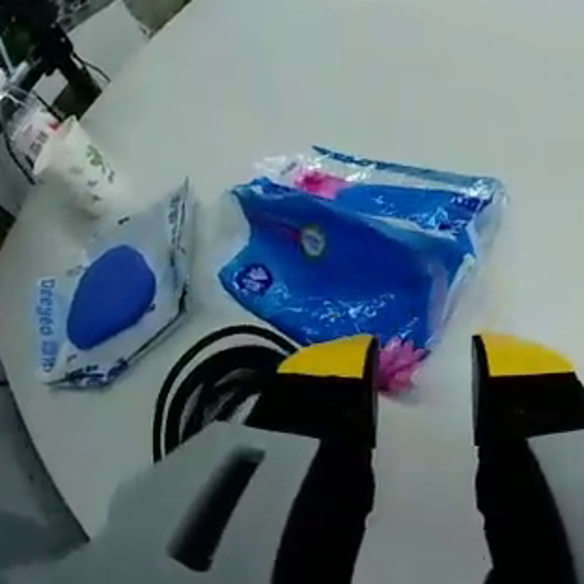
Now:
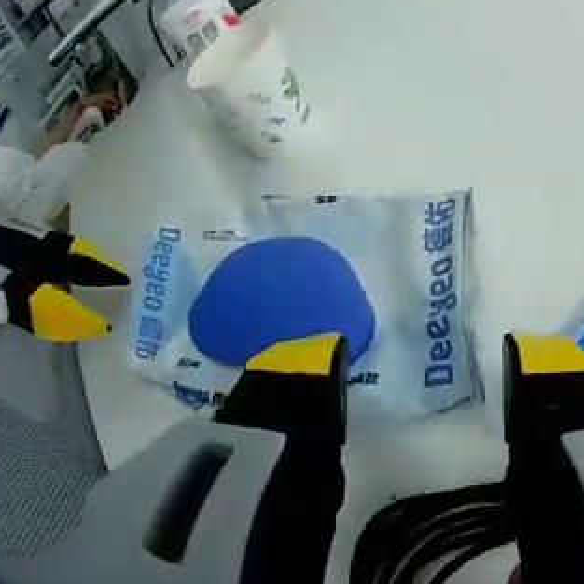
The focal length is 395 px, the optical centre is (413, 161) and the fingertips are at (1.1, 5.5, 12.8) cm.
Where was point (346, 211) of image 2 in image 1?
[134, 222]
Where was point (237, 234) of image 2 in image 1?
[84, 265]
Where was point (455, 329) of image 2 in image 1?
[183, 258]
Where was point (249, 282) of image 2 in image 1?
[94, 290]
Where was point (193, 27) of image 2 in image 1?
[30, 138]
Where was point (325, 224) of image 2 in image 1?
[125, 235]
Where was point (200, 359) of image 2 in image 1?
[76, 351]
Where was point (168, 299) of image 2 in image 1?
[55, 325]
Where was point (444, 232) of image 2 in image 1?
[179, 208]
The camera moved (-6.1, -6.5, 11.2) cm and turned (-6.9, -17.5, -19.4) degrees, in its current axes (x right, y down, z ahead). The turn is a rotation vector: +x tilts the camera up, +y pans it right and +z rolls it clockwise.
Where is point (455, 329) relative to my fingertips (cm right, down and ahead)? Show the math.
Same point in image 1: (183, 258)
Lens distortion: noticeable, but triangulation still works here
Corrected for the turn = (183, 258) rotated by (6.9, 17.5, 19.4) degrees = (315, 149)
Disparity in y = 149 - 329 = -180 px
Pixels from centre = 149 - 161 = -12 px
Depth = (focal length · move down - pixels from centre · move ahead) / disparity = (395 · (-6.5) - (-12) · 11.2) / (-180) = (-2567.5 - (-134.4)) / (-180) = -2433.1 / (-180) = 13.5 cm
Right of the camera ≈ 1.5 cm
Down from the camera ≈ 6.2 cm
From the fingertips = (right, down, depth) - fingertips = (1.5, 6.2, 13.5) - (1.1, 5.5, 12.8) = (0.4, 0.7, 0.7) cm
Between the fingers? maybe
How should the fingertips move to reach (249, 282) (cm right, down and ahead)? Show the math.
Same point in image 1: (94, 290)
Lens distortion: noticeable, but triangulation still works here
Corrected for the turn = (94, 290) rotated by (6.9, 17.5, 19.4) degrees = (248, 149)
Disparity in y = 149 - 282 = -133 px
Pixels from centre = 149 - 161 = -12 px
Depth = (focal length · move down - pixels from centre · move ahead) / disparity = (395 · (-6.5) - (-12) · 11.2) / (-133) = (-2567.5 - (-134.4)) / (-133) = -2433.1 / (-133) = 18.3 cm
Right of the camera ≈ -8.4 cm
Down from the camera ≈ 6.2 cm
From the fingertips = (right, down, depth) - fingertips = (-8.4, 6.2, 18.3) - (1.1, 5.5, 12.8) = (-9.5, 0.7, 5.5) cm
Between the fingers? no
